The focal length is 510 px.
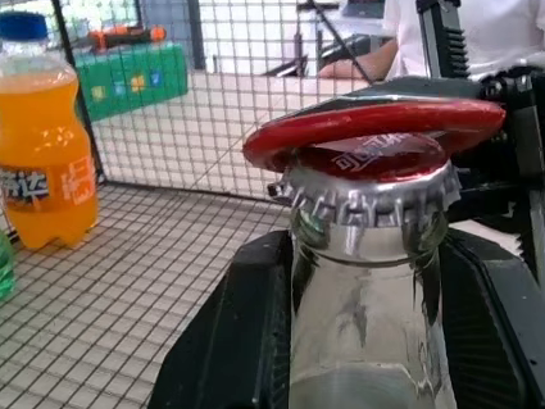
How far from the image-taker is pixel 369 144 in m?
0.076

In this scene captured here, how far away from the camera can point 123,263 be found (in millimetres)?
363

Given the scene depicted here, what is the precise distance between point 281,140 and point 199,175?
420 mm

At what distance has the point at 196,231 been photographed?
1.292ft

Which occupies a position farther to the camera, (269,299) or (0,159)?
(0,159)

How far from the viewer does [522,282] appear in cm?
7.1

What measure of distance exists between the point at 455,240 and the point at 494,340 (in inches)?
0.94

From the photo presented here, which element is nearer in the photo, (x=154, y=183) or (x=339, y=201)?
(x=339, y=201)

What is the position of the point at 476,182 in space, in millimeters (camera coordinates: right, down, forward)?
(54, -6, 128)

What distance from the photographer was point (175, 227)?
40.1 cm

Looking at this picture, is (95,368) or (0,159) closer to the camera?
(95,368)

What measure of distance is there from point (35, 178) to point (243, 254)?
300 millimetres

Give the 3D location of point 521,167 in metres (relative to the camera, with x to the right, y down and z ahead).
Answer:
(0.063, -0.010, 0.123)

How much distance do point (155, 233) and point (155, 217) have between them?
26 millimetres

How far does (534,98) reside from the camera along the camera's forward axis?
0.388 feet

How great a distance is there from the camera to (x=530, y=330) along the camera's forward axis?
61 mm

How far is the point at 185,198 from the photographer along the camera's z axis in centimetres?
44.3

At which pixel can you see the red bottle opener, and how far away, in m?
(373, 128), 0.065 m
